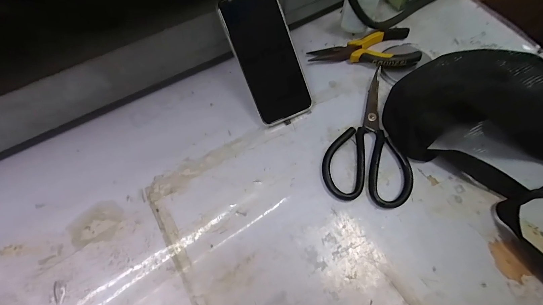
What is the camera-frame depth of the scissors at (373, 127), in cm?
34.4
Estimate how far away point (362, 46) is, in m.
0.39
